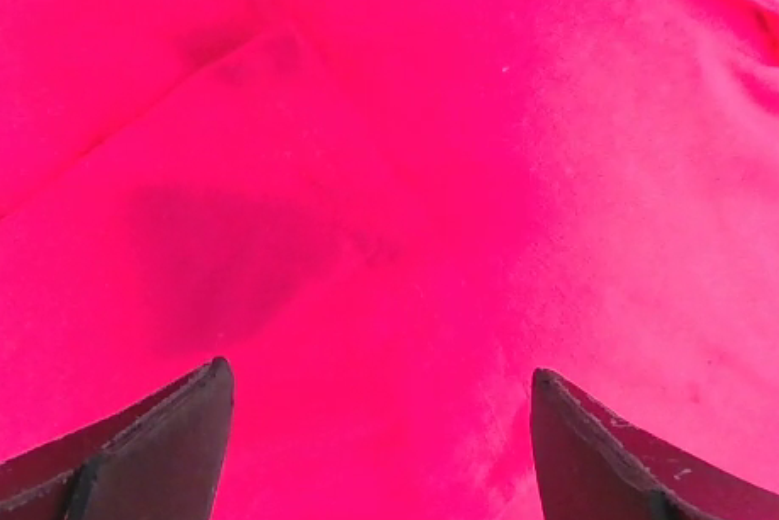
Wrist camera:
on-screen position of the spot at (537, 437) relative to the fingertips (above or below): below
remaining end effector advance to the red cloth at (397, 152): 3 in
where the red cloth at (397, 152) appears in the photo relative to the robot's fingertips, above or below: above
